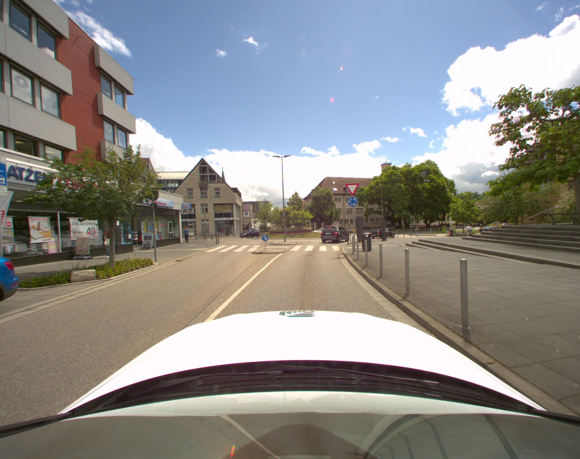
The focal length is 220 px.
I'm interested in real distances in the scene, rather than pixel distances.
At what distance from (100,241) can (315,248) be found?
14.3m

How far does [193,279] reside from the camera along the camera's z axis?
701cm

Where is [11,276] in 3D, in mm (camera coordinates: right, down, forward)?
(-5750, 960, 4415)

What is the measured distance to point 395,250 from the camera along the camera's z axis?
38.9ft

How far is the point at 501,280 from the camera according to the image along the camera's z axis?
495cm

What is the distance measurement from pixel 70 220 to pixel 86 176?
9.17 metres

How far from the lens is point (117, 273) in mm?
7871

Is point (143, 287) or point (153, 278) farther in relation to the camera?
point (153, 278)

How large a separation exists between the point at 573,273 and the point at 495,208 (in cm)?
2667

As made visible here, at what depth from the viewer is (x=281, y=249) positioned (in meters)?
14.3

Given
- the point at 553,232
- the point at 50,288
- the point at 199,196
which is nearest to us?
the point at 50,288

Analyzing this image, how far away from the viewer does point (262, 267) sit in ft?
28.6

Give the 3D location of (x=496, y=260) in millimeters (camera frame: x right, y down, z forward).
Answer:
(6876, 1073, 7361)

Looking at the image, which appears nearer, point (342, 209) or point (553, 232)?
point (553, 232)

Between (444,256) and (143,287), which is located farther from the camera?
(444,256)

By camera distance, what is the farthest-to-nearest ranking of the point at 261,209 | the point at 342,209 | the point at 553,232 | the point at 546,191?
the point at 342,209 → the point at 261,209 → the point at 546,191 → the point at 553,232

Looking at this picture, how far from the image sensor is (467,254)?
8.87 m

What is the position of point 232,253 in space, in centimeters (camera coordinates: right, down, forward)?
(-385, 156, 1354)

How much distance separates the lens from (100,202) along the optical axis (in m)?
7.59

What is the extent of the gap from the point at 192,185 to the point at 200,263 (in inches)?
1614

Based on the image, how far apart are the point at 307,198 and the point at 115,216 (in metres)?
68.2

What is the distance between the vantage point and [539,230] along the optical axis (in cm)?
941

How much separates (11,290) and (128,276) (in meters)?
3.46
